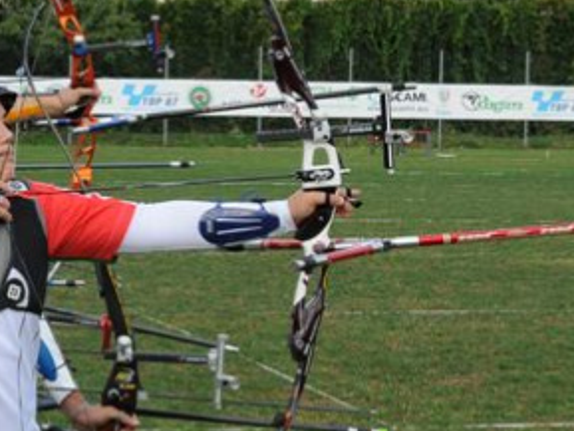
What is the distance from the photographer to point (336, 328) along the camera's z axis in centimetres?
1356

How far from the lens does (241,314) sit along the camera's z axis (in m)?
14.5

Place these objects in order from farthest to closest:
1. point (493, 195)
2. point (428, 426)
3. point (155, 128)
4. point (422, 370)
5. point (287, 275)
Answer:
point (155, 128)
point (493, 195)
point (287, 275)
point (422, 370)
point (428, 426)

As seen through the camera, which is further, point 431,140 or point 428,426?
point 431,140

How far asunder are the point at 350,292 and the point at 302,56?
39451 mm

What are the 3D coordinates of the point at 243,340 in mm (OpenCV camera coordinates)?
(-275, 786, 12944)

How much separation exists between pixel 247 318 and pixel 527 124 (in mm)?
36880

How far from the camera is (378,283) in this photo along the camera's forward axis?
16.8 m

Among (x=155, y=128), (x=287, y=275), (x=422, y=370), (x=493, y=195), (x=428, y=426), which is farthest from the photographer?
(x=155, y=128)

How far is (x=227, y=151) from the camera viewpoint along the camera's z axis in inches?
1660

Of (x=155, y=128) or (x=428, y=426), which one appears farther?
(x=155, y=128)

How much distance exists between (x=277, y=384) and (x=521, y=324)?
128 inches

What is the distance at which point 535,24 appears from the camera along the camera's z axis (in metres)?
55.1

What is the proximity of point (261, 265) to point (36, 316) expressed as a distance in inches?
561

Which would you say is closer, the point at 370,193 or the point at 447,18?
the point at 370,193

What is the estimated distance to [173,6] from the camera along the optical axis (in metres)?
53.6

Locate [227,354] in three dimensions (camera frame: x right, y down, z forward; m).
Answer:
(-0.35, 0.82, 12.11)

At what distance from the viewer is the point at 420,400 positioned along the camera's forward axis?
1051cm

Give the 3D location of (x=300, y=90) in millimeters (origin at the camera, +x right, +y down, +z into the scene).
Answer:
(37, -333, 5490)

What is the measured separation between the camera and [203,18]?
53.5m

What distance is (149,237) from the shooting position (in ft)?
14.4

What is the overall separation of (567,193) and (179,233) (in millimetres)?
24084

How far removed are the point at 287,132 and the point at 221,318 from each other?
906cm
